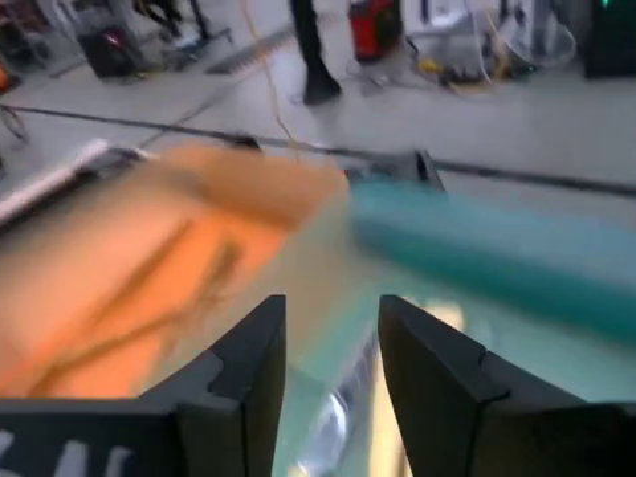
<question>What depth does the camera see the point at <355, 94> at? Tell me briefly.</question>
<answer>Depth: 9.1 feet.</answer>
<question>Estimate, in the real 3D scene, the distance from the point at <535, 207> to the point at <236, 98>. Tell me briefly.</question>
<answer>Roughly 7.9 feet in a straight line.</answer>
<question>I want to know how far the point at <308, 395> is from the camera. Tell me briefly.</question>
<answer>Approximately 0.8 feet.</answer>
